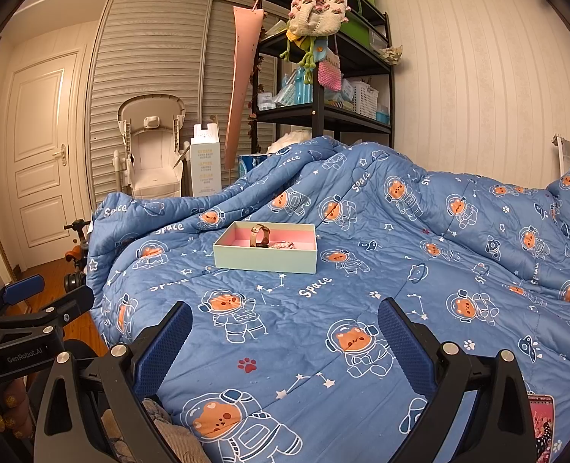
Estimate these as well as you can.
**What distance is the bed located at (400, 282) from the camera at?
(A) 0.12 m (B) 0.39 m (C) 0.18 m (D) 0.26 m**
(B) 0.39 m

**Depth order question: does the surface at (195, 303) come after the surface at (347, 251) going away from the camera?
(A) No (B) Yes**
(A) No

**Less than 0.3 m between the lens and the surface at (185, 391)?
(A) No (B) Yes**
(B) Yes

**Which of the surface at (90, 258) and the surface at (213, 43) is at the greater distance from the camera?
(A) the surface at (90, 258) (B) the surface at (213, 43)**
(B) the surface at (213, 43)

**Which is the closer of the two, the surface at (160, 80) or the surface at (218, 68)?
(A) the surface at (160, 80) (B) the surface at (218, 68)**
(A) the surface at (160, 80)

